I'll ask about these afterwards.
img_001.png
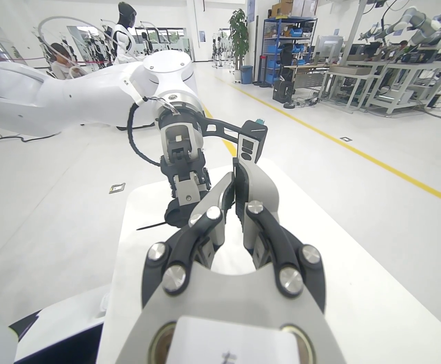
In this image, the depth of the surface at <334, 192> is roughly one hundred forty-five centimetres.
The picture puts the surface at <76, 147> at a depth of two hundred twenty-four centimetres.
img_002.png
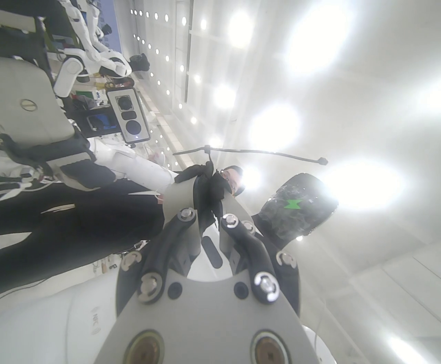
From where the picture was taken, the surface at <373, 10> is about two hundred sixteen centimetres away.
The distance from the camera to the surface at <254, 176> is four hundred forty-three centimetres.
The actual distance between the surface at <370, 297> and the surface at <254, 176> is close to three hundred thirty-seven centimetres.
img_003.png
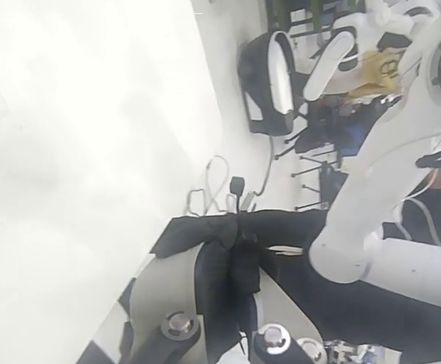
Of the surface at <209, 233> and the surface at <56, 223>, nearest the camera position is the surface at <209, 233>.
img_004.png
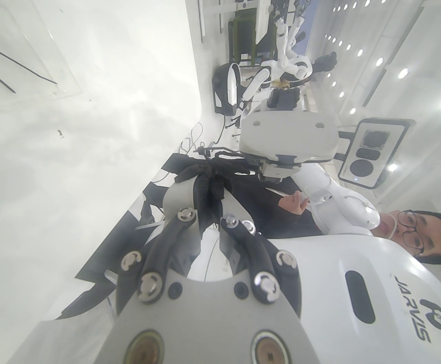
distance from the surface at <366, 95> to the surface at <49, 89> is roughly six hundred forty-nine centimetres
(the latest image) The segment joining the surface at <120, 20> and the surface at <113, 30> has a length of three centimetres.
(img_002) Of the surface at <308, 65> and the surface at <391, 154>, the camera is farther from the surface at <308, 65>.
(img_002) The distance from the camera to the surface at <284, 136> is three hundred sixty-one centimetres.
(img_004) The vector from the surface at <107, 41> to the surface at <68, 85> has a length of twelve centimetres.
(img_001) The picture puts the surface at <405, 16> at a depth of two hundred twelve centimetres.
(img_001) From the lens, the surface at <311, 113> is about three hundred fifteen centimetres away.
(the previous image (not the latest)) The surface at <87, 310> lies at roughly thirty-eight centimetres from the camera.
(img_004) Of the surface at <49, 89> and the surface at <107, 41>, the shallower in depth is the surface at <49, 89>.
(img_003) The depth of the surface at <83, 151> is forty-one centimetres.
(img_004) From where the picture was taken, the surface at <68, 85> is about twenty-four centimetres away.
